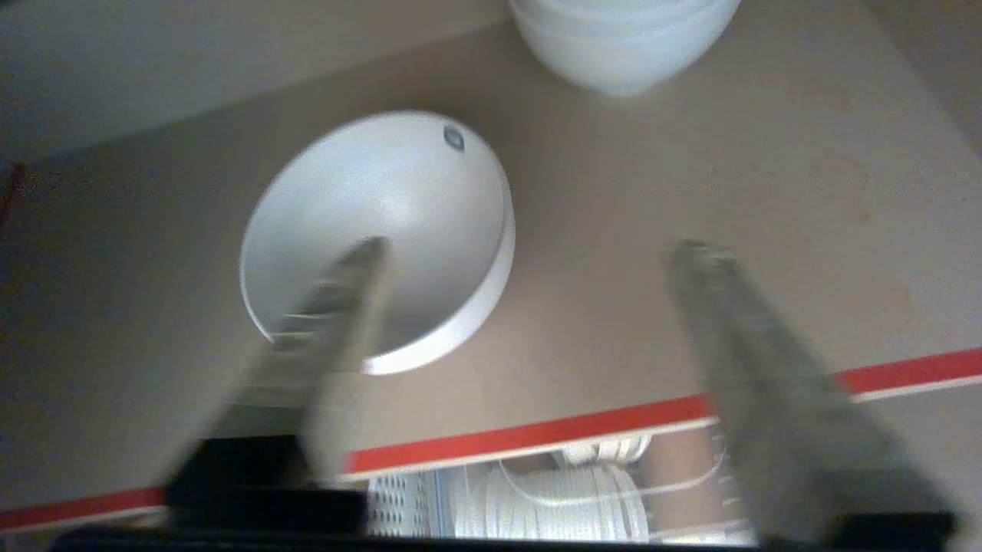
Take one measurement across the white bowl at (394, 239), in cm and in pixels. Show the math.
Actual size ≈ 12.2 cm
Edges: (264, 194), (506, 279)
Size in the image = sqrt((506 - 264)^2 + (279 - 194)^2) = 256 px
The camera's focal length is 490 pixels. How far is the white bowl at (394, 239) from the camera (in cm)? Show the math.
Depth = focal length * actual size / size in the image = 490 * 12.2 / 256 = 23.4 cm
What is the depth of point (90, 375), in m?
0.287
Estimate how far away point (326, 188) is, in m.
0.240
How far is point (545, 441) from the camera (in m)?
0.210
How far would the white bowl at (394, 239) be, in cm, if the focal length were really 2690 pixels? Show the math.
Depth = focal length * actual size / size in the image = 2690 * 12.2 / 256 = 128.2 cm
